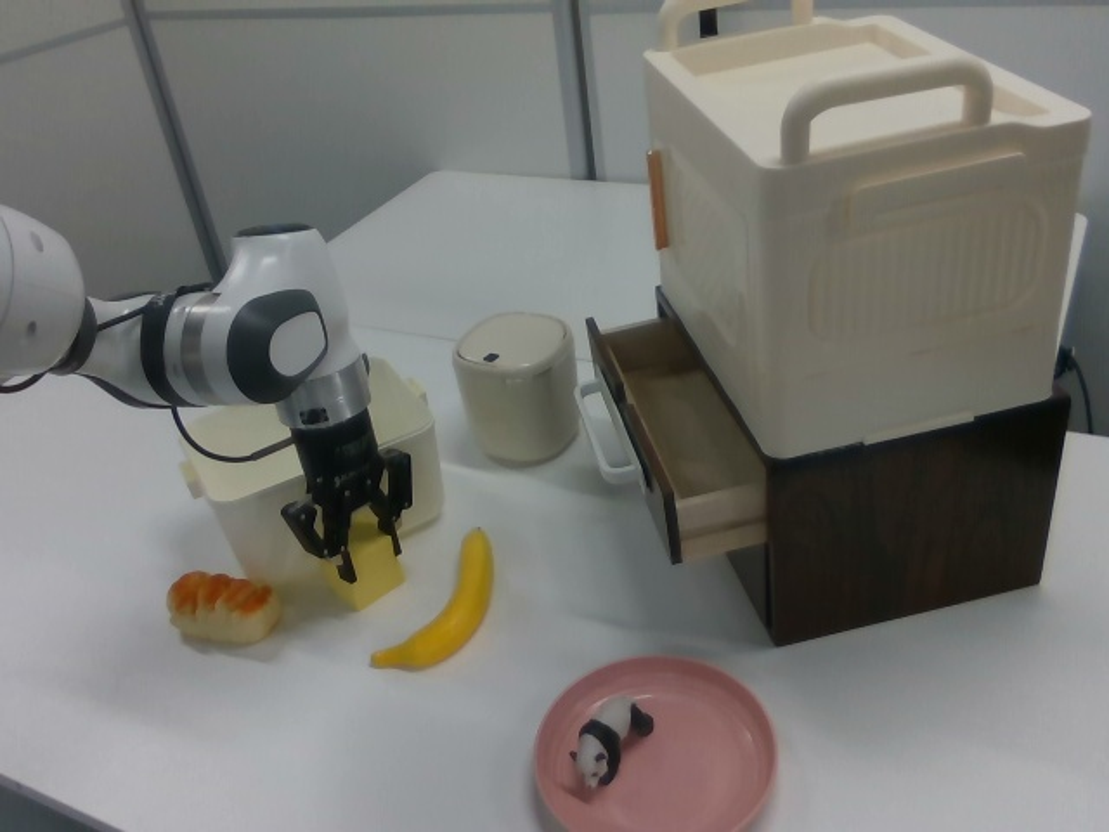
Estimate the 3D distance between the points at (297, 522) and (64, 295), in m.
0.378
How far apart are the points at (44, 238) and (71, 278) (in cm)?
2.8
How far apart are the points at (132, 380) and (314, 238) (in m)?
0.193
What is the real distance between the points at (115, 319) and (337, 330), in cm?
18.3
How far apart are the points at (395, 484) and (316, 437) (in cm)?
12.7
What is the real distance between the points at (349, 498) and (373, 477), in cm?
3.2
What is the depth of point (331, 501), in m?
1.004
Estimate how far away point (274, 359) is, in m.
0.844
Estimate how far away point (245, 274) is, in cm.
86.5
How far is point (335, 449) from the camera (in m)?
0.970
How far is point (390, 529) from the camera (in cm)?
106.5
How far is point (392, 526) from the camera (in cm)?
106.2
